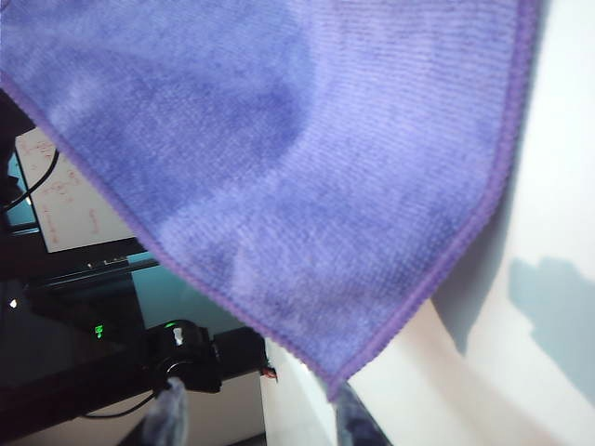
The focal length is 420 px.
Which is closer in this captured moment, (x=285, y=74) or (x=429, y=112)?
(x=429, y=112)

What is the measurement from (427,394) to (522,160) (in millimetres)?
116

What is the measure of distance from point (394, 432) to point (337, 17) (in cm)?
19.9

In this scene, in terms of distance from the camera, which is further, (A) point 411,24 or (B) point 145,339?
(B) point 145,339

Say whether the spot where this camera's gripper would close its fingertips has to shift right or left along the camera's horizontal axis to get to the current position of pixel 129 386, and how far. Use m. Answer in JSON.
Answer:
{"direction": "left", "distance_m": 0.196}

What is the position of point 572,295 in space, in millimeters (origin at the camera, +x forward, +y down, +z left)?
(103, 18, -65)

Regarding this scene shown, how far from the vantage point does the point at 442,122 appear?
0.12m

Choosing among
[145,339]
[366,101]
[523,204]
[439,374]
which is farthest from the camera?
[145,339]

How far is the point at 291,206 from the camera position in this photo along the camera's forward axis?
0.493 feet

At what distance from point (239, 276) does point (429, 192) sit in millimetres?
67

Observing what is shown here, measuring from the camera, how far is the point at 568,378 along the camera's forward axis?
4.28 inches

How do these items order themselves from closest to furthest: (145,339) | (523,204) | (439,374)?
(523,204)
(439,374)
(145,339)

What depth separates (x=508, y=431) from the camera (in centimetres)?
13.7

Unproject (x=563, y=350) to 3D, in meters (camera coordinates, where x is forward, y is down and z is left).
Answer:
(0.108, 0.033, -0.067)

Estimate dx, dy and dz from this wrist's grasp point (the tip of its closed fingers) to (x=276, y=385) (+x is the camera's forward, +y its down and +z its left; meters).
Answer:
(0.474, 0.182, 0.026)

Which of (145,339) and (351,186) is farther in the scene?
(145,339)

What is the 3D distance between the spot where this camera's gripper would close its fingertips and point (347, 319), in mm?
48

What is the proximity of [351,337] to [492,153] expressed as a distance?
0.07m

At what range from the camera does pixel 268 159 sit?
0.16m

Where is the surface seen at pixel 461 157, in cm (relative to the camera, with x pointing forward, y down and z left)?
(12.0, -1.8, -4.5)

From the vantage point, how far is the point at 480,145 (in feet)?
0.38

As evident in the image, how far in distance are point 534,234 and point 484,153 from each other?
0.03m

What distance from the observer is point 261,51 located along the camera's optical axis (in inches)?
6.52

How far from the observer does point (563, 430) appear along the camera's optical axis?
0.11 meters

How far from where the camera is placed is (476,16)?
105 mm

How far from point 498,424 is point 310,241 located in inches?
3.41

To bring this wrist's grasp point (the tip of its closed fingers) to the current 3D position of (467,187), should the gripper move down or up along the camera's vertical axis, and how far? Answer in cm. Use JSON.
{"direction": "up", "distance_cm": 4.7}
